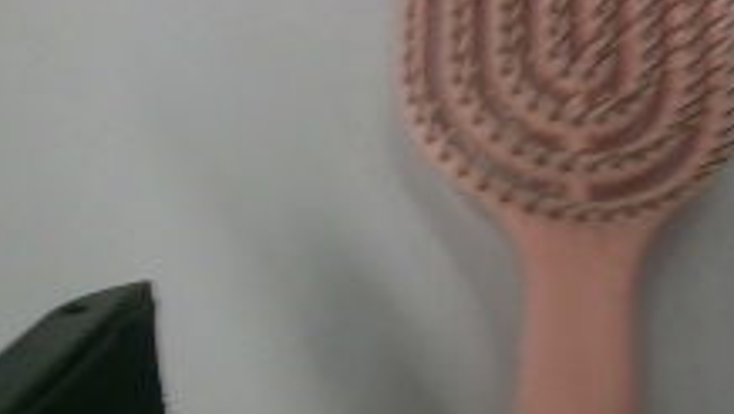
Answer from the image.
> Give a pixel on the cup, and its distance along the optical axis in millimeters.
I can't see the cup here.
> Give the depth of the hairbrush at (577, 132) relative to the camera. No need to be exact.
The range from the camera to the hairbrush at (577, 132) is 141 millimeters.
